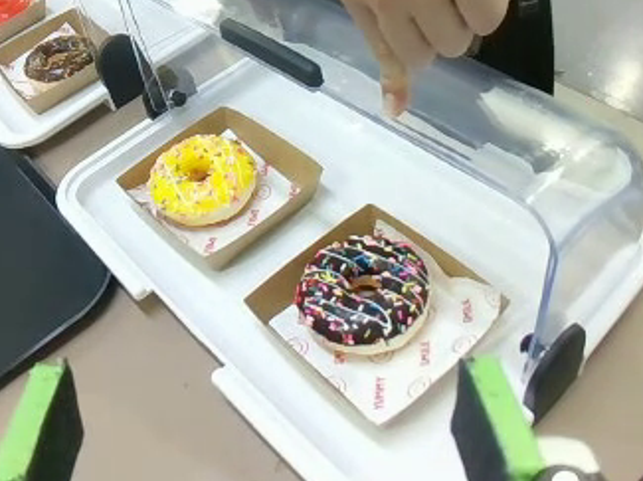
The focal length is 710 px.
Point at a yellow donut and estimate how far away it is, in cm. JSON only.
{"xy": [204, 175], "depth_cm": 62.5}
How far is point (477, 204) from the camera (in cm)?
56.1
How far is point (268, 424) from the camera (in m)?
0.441
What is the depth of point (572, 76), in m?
1.814
